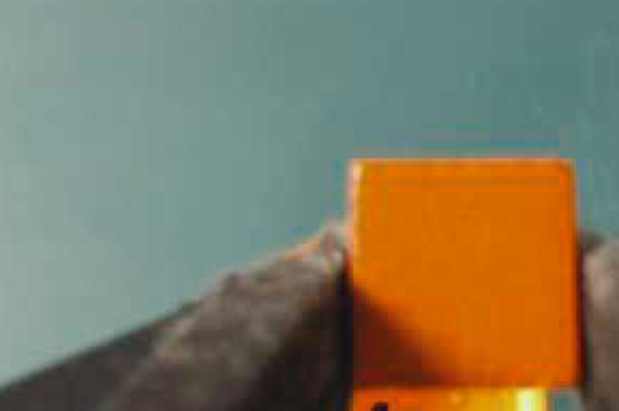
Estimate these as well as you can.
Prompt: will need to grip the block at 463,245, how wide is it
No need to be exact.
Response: 23 mm

